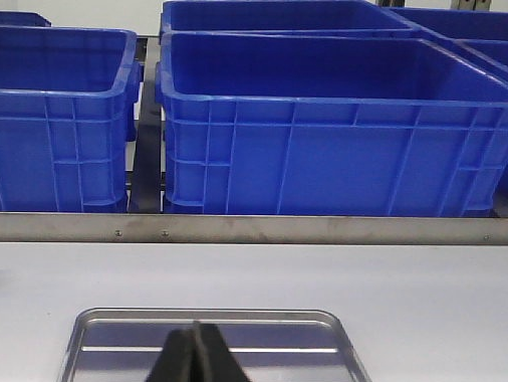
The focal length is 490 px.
Laterally, the tray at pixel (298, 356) lies away from the gripper tips by 90 millimeters right.
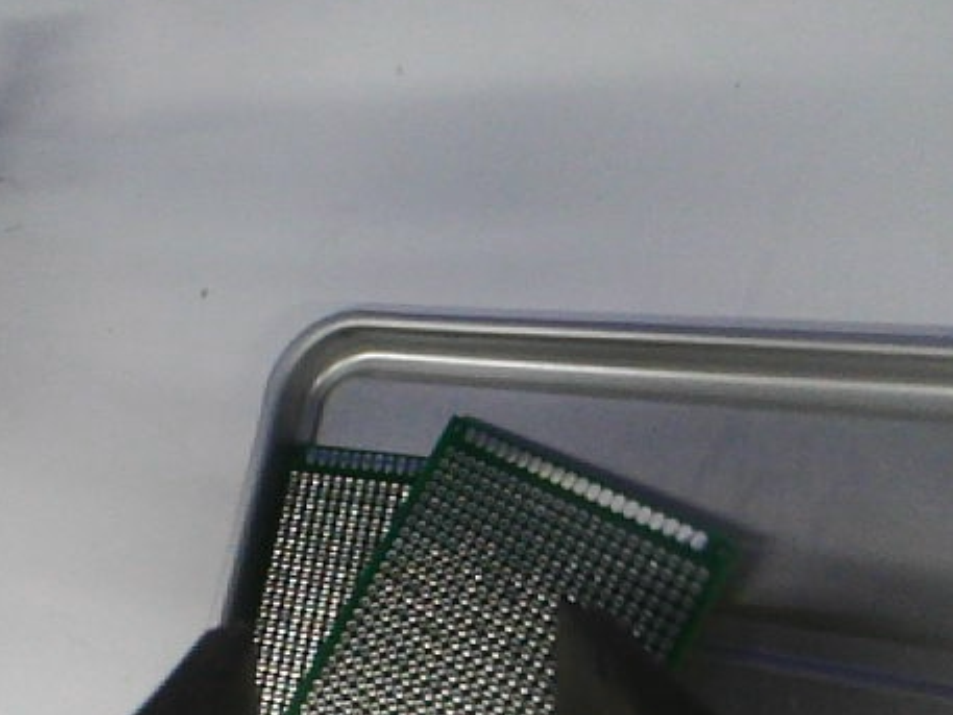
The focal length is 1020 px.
Laterally, the tray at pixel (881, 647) lies away from the gripper tips by 77 millimeters right.
